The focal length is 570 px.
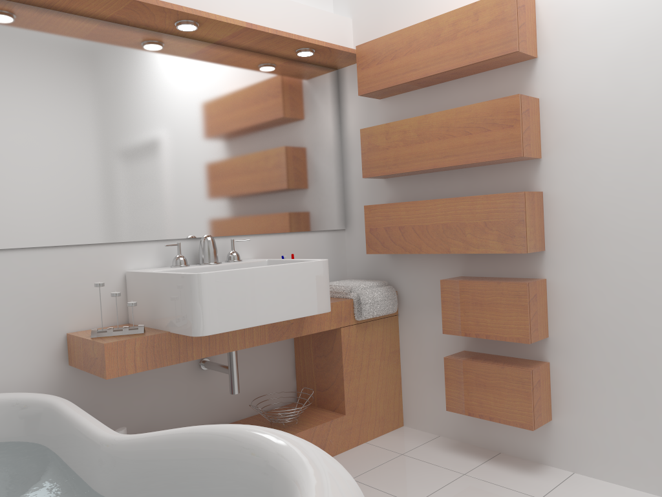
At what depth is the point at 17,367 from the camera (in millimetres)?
2065

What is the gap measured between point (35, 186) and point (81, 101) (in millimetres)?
377

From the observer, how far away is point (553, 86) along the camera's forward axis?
90.9 inches

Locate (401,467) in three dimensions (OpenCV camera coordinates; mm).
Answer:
(308, 951, 2491)

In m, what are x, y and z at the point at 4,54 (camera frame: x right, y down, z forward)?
(-1.16, -0.69, 2.04)

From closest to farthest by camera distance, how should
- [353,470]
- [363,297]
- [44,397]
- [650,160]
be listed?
[44,397] → [650,160] → [353,470] → [363,297]

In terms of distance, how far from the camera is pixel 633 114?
82.6 inches

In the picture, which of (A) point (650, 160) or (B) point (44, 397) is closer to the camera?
(B) point (44, 397)

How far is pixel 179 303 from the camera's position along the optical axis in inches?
79.8

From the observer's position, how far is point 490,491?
7.31 feet

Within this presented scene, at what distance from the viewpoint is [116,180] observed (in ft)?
7.59

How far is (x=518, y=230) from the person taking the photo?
228 cm

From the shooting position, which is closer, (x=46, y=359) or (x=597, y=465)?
(x=46, y=359)

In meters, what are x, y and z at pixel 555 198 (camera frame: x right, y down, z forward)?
(0.91, -0.20, 2.33)

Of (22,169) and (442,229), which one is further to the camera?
(442,229)

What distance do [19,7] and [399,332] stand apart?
2.18 meters

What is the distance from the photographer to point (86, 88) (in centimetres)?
224

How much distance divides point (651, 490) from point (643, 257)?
0.87m

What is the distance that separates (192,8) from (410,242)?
1.40 metres

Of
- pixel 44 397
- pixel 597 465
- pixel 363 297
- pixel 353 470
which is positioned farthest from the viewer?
pixel 363 297

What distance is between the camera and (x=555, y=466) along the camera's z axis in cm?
240

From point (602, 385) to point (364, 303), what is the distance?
1.07 metres

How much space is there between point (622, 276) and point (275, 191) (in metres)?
1.60
